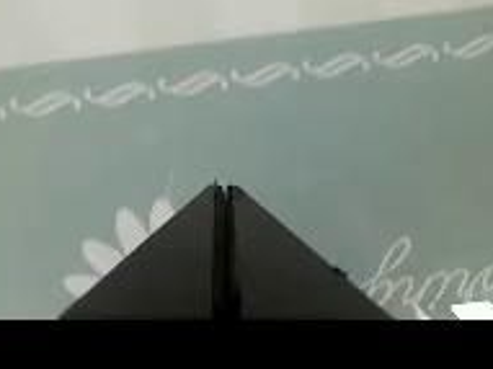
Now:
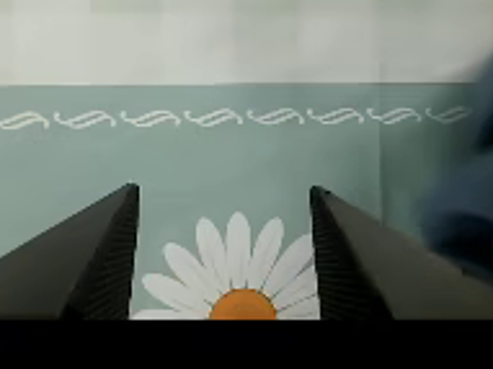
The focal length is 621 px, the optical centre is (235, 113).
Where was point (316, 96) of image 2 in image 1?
[237, 57]
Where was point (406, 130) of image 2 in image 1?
[348, 83]
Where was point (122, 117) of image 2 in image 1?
[13, 107]
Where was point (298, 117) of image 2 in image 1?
[217, 83]
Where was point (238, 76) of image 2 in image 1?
[141, 43]
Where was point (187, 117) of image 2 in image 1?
[87, 99]
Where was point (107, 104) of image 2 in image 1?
out of view
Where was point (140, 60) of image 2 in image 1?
[23, 39]
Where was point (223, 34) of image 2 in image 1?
out of view
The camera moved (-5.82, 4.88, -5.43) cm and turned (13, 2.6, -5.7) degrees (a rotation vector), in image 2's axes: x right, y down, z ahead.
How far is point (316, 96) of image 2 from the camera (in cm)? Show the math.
Same point in image 1: (237, 57)
Lens distortion: small
Corrected for the turn = (237, 57) rotated by (-13, -2.6, 5.7) degrees = (207, 197)
Disparity in x = 207 − 316 = -109 px
Pixels from centre = 207 − 235 = -28 px
Depth = (focal length × move right − pixels from centre × move ahead) / disparity = (621 × (-5.82) − (-28) × (-5.43)) / (-109) = (-3614.22 − 152.04) / (-109) = -3766.26 / (-109) = 34.6 cm
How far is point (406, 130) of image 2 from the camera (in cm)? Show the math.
Same point in image 1: (348, 83)
Lens distortion: small
Corrected for the turn = (348, 83) rotated by (-13, -2.6, 5.7) degrees = (316, 235)
Disparity in y = 235 − 130 = 105 px
Pixels from centre = 235 − 113 = 122 px
Depth = (focal length × move down − pixels from centre × move ahead) / disparity = (621 × 4.88 − 122 × (-5.43)) / 105 = (3030.48 − (-662.46)) / 105 = 3692.94 / 105 = 35.2 cm
